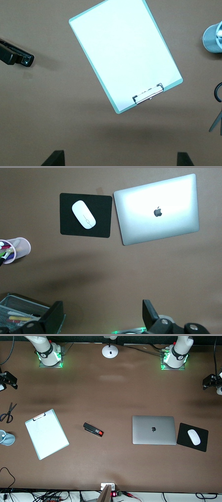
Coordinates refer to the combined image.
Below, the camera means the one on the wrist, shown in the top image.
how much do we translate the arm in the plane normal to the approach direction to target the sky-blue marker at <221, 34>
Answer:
21.2 cm to the right, 14.6 cm up
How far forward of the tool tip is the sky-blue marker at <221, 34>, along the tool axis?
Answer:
28.9 cm
